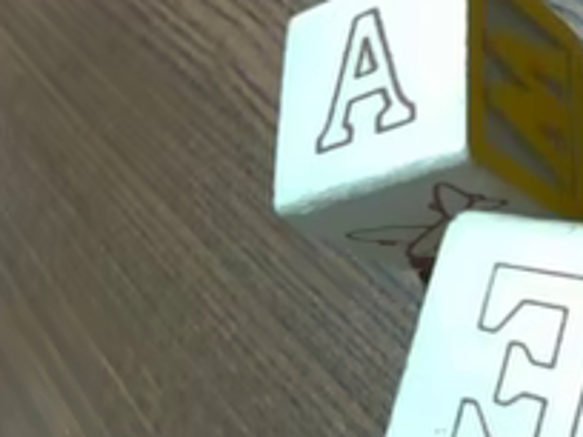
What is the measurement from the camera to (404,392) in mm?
95

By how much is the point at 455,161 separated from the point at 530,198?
0.041ft

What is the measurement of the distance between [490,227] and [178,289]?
0.098 meters

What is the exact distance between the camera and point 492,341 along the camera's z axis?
89 mm

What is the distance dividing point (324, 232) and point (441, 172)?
0.98 inches

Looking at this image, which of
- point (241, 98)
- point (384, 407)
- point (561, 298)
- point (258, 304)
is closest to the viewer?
point (561, 298)

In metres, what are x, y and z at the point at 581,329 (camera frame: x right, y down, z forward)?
(0.027, 0.010, 0.082)

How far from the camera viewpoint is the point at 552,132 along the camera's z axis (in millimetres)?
115

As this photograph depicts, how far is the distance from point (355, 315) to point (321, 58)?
44 mm

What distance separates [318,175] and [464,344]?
0.033 m

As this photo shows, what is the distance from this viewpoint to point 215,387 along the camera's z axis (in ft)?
0.541

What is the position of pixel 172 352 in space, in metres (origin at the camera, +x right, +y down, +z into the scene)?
(-0.021, 0.025, 0.177)

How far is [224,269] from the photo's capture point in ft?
0.570

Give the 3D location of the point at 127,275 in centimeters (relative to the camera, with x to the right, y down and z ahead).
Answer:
(-3.2, 1.2, 19.6)

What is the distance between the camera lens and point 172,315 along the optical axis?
0.592 feet

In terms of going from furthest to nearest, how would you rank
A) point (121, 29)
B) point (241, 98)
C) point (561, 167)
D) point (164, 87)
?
point (121, 29), point (164, 87), point (241, 98), point (561, 167)

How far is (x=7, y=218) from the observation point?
242 mm

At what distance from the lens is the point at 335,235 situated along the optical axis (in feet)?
0.409

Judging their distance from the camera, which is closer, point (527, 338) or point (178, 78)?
point (527, 338)

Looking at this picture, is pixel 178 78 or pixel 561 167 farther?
pixel 178 78

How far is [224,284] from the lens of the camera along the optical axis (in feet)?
0.566

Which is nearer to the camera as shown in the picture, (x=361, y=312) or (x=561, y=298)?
(x=561, y=298)

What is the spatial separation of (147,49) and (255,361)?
0.089 meters
